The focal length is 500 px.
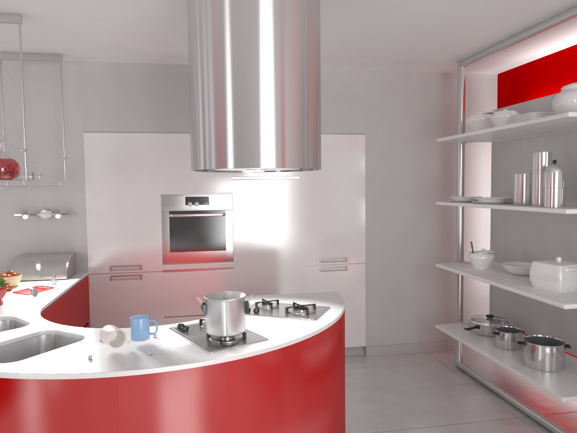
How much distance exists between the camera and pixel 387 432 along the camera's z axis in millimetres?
3179

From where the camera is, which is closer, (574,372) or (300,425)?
(300,425)

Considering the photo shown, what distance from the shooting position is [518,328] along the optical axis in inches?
141

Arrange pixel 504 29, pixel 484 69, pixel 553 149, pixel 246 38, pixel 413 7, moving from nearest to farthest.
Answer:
pixel 246 38
pixel 413 7
pixel 504 29
pixel 553 149
pixel 484 69

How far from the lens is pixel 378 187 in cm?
454

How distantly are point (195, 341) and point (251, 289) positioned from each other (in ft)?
7.11

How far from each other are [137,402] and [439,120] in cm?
371

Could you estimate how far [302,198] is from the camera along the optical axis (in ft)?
14.5

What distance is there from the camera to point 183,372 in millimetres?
1955

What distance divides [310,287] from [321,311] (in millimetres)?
1756

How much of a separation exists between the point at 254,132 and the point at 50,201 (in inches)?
103

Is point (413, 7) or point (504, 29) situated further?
point (504, 29)

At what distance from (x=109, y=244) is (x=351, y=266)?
2106 mm

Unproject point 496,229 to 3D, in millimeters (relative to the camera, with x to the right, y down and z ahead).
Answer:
(1771, 113, 4250)

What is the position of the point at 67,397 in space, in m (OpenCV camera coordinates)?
(-0.83, 0.68, 1.87)

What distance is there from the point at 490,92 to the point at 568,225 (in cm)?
176

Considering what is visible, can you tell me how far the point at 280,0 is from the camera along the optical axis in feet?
7.10

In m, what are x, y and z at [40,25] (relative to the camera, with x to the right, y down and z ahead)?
(-1.57, -1.20, 3.16)

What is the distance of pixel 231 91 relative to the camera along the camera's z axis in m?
2.17

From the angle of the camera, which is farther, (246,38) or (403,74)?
(403,74)

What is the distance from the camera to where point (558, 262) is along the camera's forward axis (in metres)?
3.04

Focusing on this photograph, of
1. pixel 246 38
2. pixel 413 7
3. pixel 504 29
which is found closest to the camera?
pixel 246 38

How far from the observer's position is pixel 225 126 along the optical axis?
2189mm
